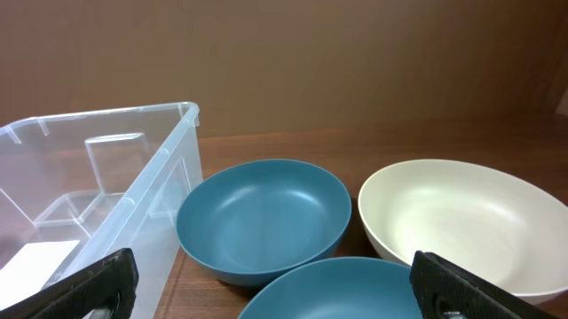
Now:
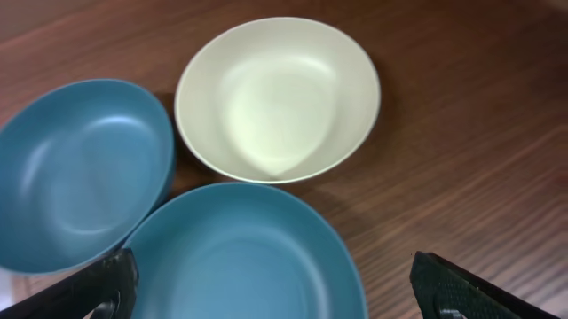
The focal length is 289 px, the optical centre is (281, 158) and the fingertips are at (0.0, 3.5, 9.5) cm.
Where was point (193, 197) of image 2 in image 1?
[347, 262]
